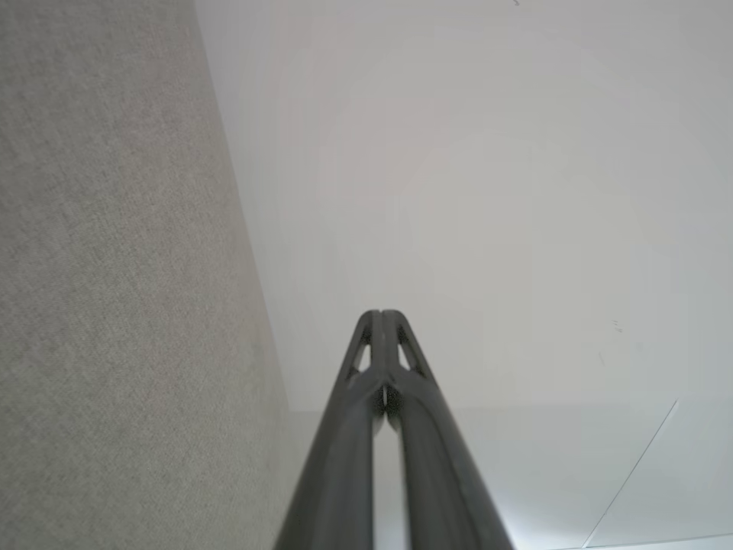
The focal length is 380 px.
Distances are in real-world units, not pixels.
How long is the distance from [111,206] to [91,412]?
106 millimetres

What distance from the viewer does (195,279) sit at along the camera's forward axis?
0.954ft

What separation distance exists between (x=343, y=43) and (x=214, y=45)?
0.550 feet

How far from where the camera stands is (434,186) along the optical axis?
22.51 inches

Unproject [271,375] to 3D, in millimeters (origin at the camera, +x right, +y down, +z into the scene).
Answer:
(-121, 127, 494)

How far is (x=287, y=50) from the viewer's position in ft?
1.59

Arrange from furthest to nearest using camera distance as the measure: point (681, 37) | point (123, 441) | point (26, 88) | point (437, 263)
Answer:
1. point (437, 263)
2. point (681, 37)
3. point (123, 441)
4. point (26, 88)

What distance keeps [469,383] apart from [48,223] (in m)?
0.78

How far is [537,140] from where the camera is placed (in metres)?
0.51

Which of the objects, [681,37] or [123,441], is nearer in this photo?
[123,441]

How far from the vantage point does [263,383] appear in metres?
0.45

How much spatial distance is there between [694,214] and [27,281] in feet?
2.43

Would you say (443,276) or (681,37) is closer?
(681,37)

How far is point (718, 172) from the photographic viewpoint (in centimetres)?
49.5

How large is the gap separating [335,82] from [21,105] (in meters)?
0.41

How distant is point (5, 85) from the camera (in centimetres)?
14.9

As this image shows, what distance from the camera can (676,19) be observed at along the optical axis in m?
0.40

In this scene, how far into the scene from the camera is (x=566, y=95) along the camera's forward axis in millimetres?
465

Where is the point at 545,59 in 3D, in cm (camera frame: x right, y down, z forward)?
(22.3, -27.0, 44.8)

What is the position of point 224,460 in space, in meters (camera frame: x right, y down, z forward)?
(-0.120, 0.156, 0.329)

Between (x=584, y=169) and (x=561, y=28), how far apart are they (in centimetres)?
18.5

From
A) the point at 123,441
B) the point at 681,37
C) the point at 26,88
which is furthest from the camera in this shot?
the point at 681,37

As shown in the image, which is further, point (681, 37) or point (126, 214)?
point (681, 37)
